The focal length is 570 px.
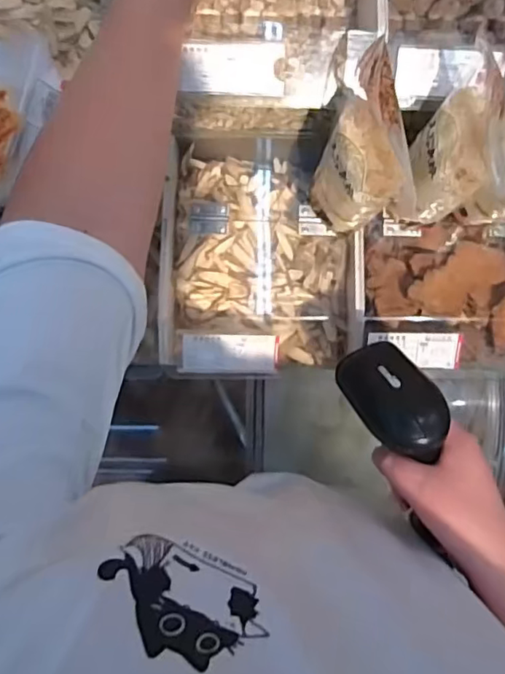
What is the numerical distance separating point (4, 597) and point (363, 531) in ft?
0.904

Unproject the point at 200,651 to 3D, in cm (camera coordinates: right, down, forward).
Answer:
(-2.0, 12.2, 25.0)

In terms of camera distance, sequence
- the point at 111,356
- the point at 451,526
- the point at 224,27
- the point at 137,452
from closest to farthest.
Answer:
the point at 111,356, the point at 451,526, the point at 224,27, the point at 137,452

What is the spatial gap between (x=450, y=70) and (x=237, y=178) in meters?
0.252

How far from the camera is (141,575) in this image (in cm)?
26.9

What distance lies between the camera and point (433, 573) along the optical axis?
39.0 centimetres

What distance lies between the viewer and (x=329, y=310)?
61.1cm

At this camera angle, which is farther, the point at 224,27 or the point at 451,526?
the point at 224,27

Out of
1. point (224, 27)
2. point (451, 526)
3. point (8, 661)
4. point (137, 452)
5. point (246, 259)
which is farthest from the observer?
point (137, 452)

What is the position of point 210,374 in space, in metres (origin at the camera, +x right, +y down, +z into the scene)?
(-0.041, 0.032, 0.588)

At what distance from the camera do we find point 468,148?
0.424m

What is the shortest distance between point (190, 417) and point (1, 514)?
653mm

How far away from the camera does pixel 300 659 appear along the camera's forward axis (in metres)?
0.262

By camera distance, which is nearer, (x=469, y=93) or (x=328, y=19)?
(x=469, y=93)

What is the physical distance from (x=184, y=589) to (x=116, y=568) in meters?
0.033

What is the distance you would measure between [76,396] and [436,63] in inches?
15.43

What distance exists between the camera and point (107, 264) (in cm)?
34.9

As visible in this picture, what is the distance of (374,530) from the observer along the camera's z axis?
17.81 inches

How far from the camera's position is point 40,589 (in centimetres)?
24.2

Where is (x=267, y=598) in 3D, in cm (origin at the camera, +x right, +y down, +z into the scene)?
(0.8, 11.8, 28.6)

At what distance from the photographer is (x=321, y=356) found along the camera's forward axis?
0.603 m

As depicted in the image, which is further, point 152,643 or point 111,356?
point 111,356

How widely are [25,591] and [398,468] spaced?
28.5cm
